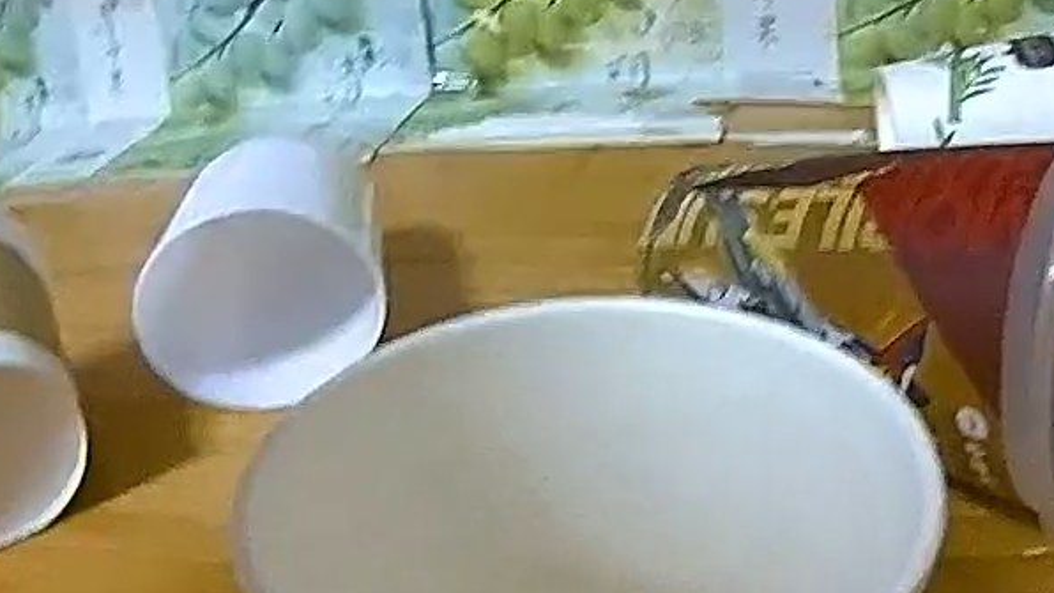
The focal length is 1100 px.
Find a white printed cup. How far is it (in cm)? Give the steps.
Pixel: (260, 291)
Edge pixels: (140, 273), (381, 273)
Size in the image = 381 - 140 = 241 px
True size ≈ 6.3 cm
Depth = focal length × true size / size in the image = 1100 × 6.3 / 241 = 28.8 cm
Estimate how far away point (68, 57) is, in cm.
57.0
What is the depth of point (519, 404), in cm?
13.3
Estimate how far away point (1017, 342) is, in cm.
17.9
